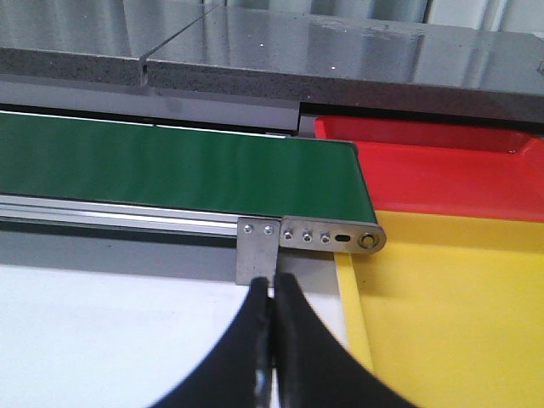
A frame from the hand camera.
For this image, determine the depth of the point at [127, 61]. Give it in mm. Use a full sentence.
From the lens, the point at [127, 61] is about 578 millimetres away.
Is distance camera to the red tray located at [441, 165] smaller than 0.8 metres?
yes
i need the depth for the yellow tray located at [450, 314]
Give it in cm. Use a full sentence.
The yellow tray located at [450, 314] sits 33.7 centimetres from the camera.
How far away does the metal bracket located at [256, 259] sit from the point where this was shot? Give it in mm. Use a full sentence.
The depth of the metal bracket located at [256, 259] is 338 millimetres.
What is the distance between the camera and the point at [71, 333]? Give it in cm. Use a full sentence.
The camera is separated from the point at [71, 333] by 30.1 centimetres.
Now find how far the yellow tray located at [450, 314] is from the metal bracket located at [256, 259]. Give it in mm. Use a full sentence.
The 3D distance between the metal bracket located at [256, 259] and the yellow tray located at [450, 314] comes to 161 millimetres.
